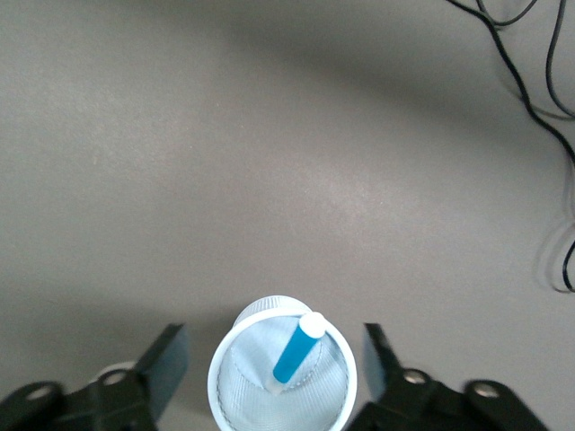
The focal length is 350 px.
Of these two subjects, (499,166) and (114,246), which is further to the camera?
(499,166)

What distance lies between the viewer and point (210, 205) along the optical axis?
0.312m

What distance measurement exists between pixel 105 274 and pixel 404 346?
27.4 cm

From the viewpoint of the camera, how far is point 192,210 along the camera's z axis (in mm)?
310

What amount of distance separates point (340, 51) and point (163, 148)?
19.5 centimetres

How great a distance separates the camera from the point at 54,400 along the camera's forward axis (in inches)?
3.95

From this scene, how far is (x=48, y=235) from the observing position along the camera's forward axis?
295 mm

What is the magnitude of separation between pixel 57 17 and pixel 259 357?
355 millimetres

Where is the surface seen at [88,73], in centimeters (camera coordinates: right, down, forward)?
(-18.2, -13.0, 31.2)

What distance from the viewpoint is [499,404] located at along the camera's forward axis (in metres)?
0.094

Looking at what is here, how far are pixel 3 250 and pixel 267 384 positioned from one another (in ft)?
0.818

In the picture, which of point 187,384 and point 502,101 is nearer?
point 187,384

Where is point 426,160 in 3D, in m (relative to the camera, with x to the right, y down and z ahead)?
(0.133, -0.055, 0.338)

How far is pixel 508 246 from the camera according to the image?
1.110 feet

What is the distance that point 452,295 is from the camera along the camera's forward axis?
1.074ft

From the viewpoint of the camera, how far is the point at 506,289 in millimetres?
334

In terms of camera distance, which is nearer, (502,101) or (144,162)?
(144,162)

